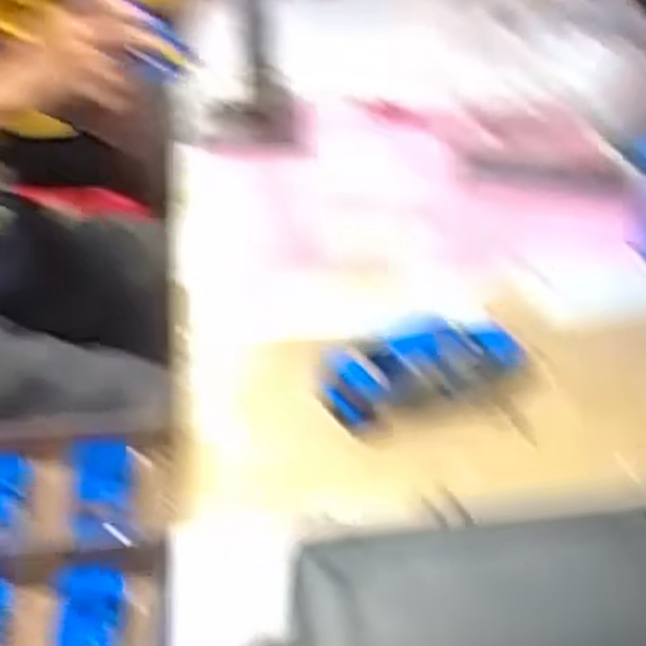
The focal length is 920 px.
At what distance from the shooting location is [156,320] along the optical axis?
3.828 feet

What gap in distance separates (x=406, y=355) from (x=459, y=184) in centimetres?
32.4

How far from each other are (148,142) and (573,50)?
761 millimetres

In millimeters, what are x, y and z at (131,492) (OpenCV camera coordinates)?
(-165, 148, 816)

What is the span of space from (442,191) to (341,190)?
92 mm

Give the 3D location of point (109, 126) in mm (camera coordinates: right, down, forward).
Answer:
(-314, -292, 1429)

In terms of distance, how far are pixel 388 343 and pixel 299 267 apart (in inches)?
6.87

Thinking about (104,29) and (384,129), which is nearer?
(104,29)

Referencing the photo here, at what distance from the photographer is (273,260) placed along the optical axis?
723 mm

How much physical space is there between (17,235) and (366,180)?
1.327ft

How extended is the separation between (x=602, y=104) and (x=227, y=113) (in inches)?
14.89

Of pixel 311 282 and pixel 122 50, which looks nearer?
pixel 311 282

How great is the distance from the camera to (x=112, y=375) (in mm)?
946

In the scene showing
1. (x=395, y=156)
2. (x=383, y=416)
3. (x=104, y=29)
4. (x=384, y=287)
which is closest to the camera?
(x=383, y=416)

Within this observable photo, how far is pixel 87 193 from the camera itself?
4.749ft

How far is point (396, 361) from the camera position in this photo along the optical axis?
0.56m

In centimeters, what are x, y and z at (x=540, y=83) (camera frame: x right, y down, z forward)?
(21.7, -23.8, 90.5)

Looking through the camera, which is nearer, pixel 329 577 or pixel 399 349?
pixel 329 577

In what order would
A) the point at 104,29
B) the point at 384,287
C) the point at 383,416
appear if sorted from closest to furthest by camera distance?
the point at 383,416
the point at 384,287
the point at 104,29

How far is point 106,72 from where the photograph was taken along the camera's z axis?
32.90 inches

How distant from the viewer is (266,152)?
0.94 m

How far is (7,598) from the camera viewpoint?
0.71 metres

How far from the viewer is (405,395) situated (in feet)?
1.80
